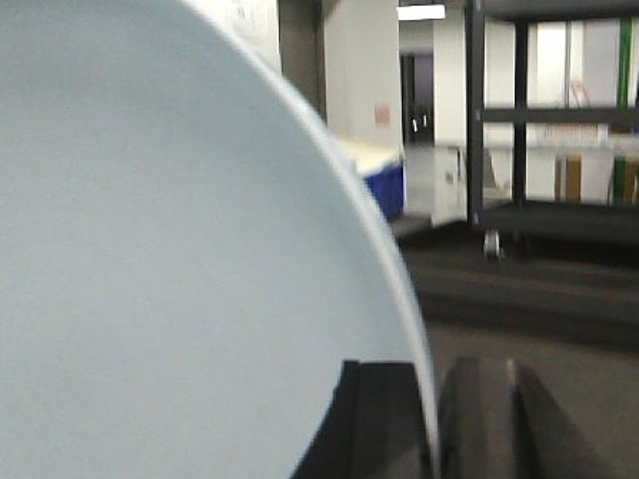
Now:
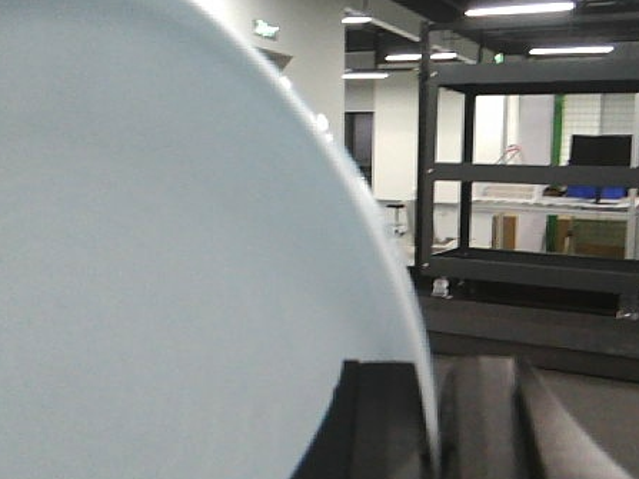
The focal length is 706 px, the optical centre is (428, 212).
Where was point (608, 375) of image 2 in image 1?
out of view
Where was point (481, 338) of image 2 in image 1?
[530, 309]
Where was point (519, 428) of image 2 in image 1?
on the gripper
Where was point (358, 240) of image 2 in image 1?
moved
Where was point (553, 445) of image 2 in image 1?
on the gripper
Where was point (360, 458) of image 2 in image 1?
on the gripper
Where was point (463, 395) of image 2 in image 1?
on the gripper
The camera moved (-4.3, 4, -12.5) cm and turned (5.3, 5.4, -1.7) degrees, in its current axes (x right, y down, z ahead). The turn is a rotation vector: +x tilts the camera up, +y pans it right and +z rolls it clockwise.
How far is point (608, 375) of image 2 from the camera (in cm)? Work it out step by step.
Match in image 1: out of view, so can't triangulate
Estimated depth ≈ 114.2 cm
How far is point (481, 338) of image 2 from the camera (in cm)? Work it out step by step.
Match in image 1: (530, 309)
Lens distortion: small
With the camera's turn undone = (530, 309) rotated by (-5.3, -5.4, 1.7) degrees = (460, 377)
Parallax in y = 377 − 338 = 39 px
Pixels from centre = 377 − 212 = 165 px
Depth = (focal length × move down − pixels from centre × move ahead) / parallax = (706 × 4 − 165 × (-12.5)) / 39 = (2824 − (-2062.5)) / 39 = 4886.5 / 39 = 125.3 cm
